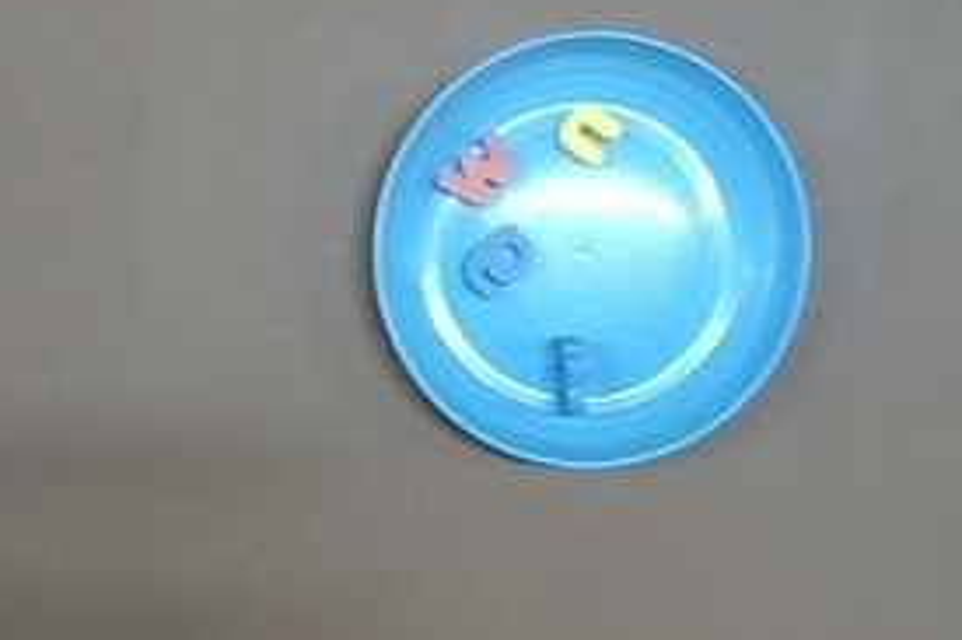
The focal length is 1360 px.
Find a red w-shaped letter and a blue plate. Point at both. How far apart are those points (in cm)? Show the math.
Red w-shaped letter: at (481, 173), depth ≈ 62.6 cm
Blue plate: at (589, 211), depth ≈ 63.1 cm
Difference across the image ≈ 5.4 cm
Depth difference = 63.1 - 62.6 = 0.5 cm
Total distance = sqrt(difference across the image^2 + depth difference^2) = sqrt(5.4^2 + 0.5^2) = 5.4 cm
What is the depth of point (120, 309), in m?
0.646
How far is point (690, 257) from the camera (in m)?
0.631
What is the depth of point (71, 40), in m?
0.634
